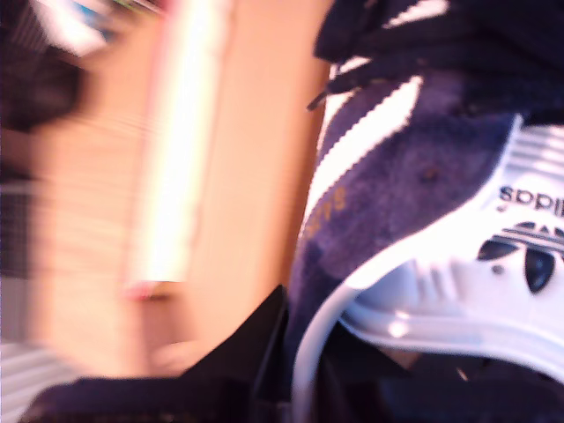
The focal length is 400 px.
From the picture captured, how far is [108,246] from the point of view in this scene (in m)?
0.45

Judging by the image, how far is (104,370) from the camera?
17.71 inches

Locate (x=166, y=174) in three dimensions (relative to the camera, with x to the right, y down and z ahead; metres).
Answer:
(-0.106, -0.033, 0.353)

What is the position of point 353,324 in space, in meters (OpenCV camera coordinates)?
(0.015, 0.025, 0.089)

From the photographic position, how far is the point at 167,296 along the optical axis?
0.34 metres

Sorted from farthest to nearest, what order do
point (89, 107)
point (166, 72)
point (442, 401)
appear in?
point (89, 107) > point (166, 72) > point (442, 401)

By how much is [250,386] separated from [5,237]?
1.928 ft

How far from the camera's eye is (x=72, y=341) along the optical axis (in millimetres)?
483

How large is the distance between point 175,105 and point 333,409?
0.32 meters

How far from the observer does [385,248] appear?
0.07 metres

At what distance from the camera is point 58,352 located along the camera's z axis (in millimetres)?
499

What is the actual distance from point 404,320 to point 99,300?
1.461ft

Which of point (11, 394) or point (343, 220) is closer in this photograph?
point (343, 220)

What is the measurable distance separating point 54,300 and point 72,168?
16.7 centimetres

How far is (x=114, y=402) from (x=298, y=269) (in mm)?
45

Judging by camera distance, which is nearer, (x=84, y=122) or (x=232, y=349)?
(x=232, y=349)

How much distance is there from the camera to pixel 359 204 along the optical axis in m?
0.08

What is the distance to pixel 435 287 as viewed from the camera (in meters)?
0.09

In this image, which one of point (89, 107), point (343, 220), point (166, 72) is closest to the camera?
point (343, 220)

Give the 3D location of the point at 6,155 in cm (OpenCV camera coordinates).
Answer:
(-34.3, -6.9, 49.1)

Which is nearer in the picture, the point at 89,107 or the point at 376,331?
the point at 376,331

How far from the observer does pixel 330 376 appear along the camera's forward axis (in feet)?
0.27

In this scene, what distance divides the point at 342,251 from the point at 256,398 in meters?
0.03
